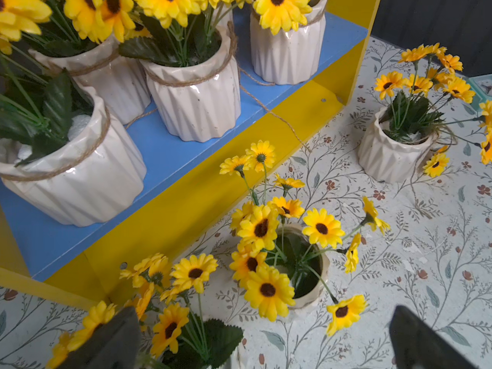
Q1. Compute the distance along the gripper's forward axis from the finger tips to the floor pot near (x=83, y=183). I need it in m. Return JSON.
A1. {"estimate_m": 0.103}

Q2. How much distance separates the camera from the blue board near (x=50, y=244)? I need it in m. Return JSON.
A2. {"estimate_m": 0.219}

